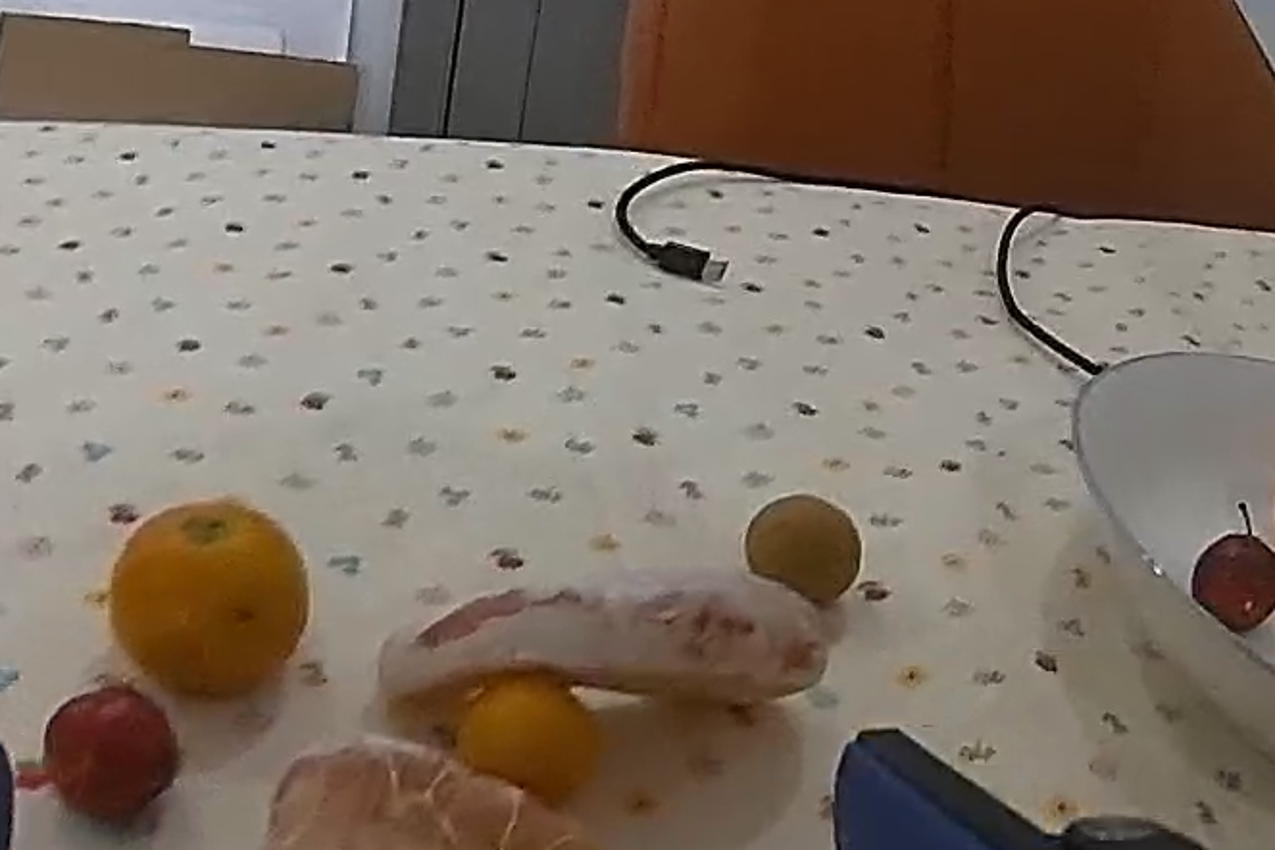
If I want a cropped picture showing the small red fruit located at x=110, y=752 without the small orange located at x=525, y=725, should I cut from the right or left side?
right
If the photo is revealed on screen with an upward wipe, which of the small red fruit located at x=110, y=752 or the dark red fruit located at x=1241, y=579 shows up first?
the small red fruit
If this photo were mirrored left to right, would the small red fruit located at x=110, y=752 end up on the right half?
yes
